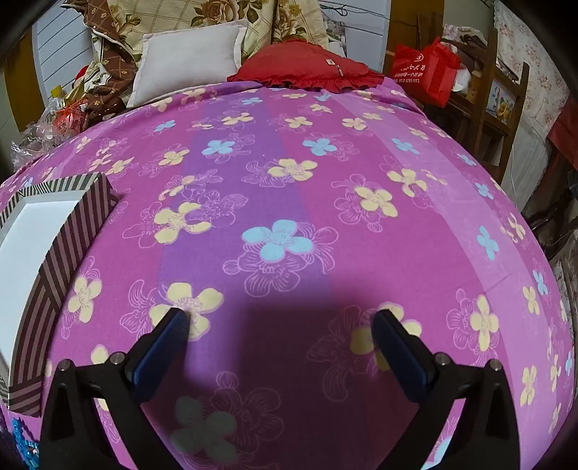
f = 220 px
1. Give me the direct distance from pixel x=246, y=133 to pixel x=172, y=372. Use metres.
0.252 m
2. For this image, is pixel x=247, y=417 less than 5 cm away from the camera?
no
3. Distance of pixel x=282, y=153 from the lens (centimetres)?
20.9 cm
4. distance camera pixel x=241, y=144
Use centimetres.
22.4 cm
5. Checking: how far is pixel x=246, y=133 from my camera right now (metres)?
0.241 m
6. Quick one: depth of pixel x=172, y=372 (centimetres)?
9.4 cm
